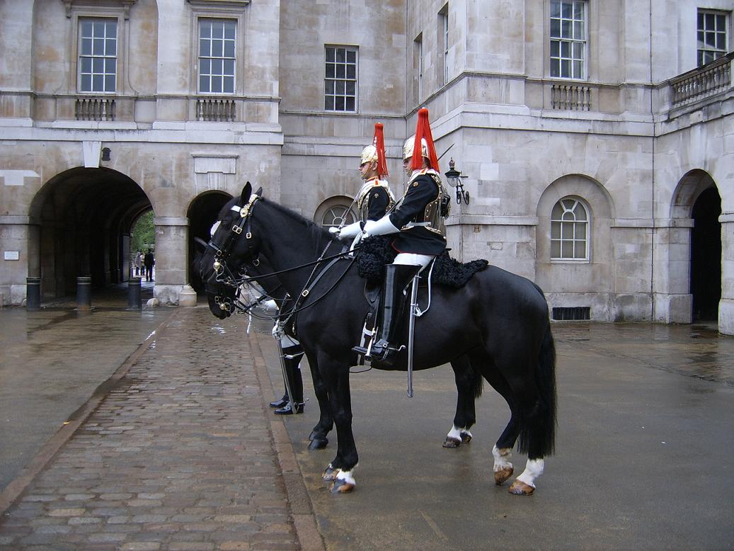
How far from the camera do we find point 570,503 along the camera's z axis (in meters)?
5.16

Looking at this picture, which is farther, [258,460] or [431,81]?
[431,81]

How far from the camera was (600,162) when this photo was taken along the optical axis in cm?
1930

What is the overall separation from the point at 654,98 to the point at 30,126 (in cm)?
1771

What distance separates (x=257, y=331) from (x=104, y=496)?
1092 centimetres

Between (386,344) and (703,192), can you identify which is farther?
(703,192)

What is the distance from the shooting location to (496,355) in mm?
5551

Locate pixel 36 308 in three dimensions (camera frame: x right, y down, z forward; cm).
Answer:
(-933, 93, 2031)

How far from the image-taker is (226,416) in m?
7.76

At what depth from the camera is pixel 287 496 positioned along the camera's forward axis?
517cm

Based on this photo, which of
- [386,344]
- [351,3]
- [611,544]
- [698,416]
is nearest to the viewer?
[611,544]

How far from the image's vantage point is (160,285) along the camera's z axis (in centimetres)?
2155

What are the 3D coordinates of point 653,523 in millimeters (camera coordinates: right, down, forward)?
(1893, 1638, 4754)

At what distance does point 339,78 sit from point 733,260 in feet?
44.8

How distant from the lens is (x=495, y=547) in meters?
4.34

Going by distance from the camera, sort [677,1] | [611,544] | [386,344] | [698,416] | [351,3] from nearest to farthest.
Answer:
[611,544] < [386,344] < [698,416] < [677,1] < [351,3]

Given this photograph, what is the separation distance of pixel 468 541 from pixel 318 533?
0.93m

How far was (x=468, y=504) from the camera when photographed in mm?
5113

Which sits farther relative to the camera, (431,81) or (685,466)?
(431,81)

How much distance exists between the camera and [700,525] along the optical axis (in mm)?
4727

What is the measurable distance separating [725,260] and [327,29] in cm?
1442

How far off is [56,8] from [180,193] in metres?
6.71

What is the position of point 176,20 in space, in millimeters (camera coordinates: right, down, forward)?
(-5687, -7600, 21500)
